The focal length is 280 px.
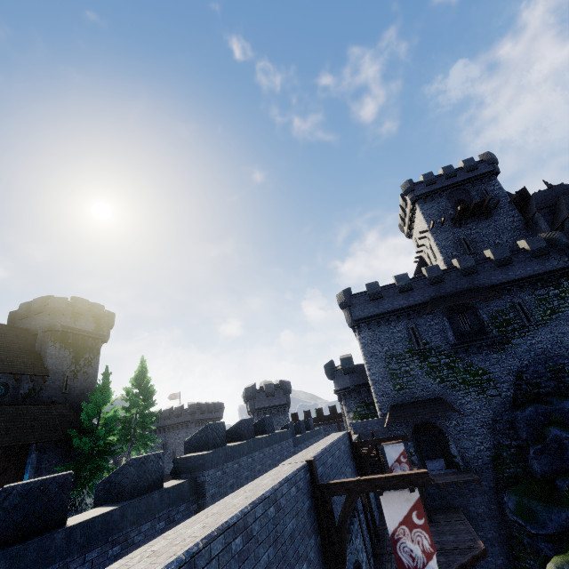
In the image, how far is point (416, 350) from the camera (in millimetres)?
27094

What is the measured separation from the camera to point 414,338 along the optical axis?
90.1 feet

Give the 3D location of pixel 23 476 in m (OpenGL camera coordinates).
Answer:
(-20.32, -14.99, -22.16)

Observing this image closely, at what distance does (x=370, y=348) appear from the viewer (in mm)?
28531

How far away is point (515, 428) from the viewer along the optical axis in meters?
22.2

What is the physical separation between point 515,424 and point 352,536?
17.2 m

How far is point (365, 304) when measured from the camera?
2988 cm

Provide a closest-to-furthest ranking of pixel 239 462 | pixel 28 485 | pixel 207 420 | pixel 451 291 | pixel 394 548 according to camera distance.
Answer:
pixel 28 485 → pixel 394 548 → pixel 239 462 → pixel 451 291 → pixel 207 420

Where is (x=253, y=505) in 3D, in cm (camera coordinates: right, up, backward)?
(-57, -411, -530)

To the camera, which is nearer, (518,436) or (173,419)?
(518,436)

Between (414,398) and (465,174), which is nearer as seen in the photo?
(414,398)

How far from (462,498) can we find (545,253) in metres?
22.2

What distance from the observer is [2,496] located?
5281mm

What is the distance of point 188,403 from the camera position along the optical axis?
52.9 m

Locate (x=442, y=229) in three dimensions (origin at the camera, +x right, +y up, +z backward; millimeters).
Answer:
(20038, 6943, -36125)

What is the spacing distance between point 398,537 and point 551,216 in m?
36.4

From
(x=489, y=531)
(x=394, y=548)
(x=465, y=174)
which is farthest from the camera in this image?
(x=465, y=174)

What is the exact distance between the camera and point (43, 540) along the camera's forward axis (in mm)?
5418

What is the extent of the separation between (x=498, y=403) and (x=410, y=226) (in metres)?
27.6

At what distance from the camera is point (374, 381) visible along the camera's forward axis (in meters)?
27.4

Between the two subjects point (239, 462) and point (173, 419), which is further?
point (173, 419)

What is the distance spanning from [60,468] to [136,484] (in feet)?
78.8

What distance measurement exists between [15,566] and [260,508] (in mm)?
4315
